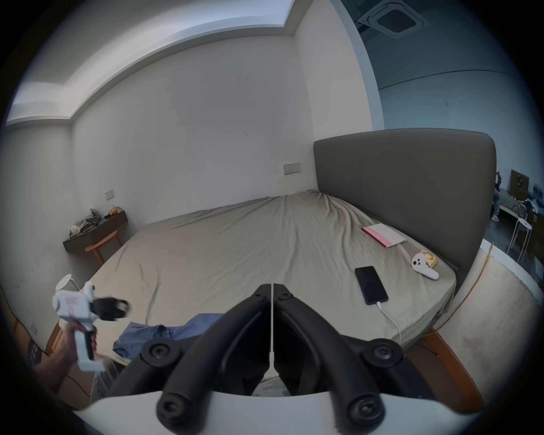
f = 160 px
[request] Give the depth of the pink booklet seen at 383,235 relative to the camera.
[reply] I'd say 65.8 cm.
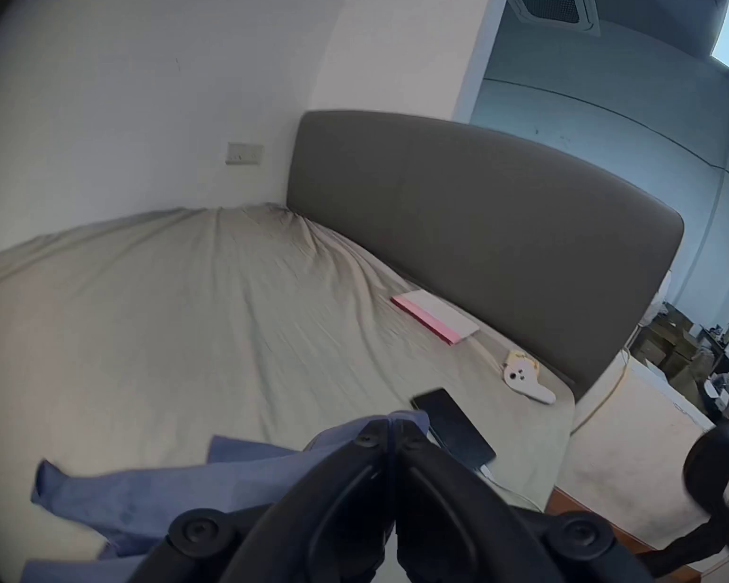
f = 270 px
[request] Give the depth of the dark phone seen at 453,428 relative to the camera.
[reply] I'd say 37.8 cm.
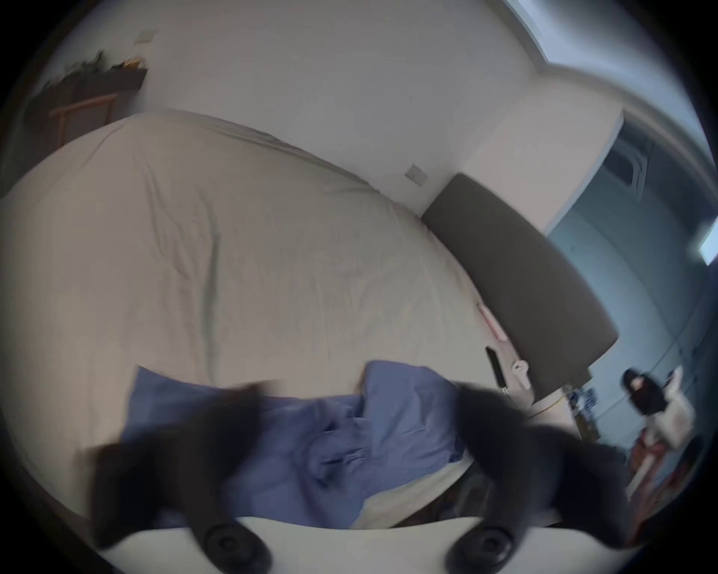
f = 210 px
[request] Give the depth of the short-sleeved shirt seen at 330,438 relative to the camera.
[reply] I'd say 15.5 cm.
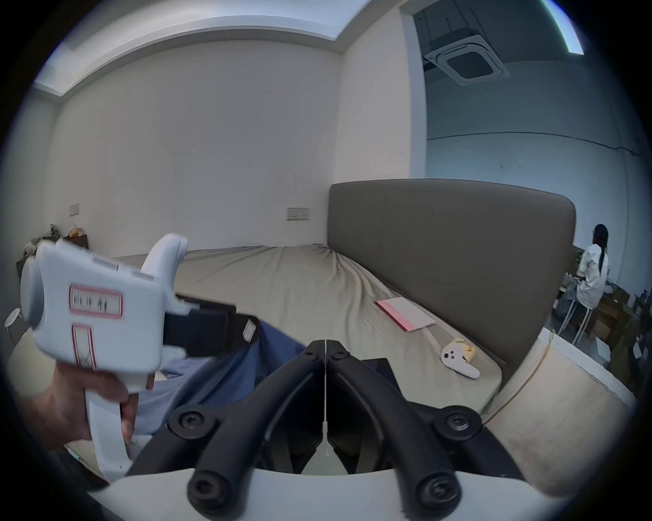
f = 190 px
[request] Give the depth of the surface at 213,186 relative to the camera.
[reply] I'd say 117.1 cm.
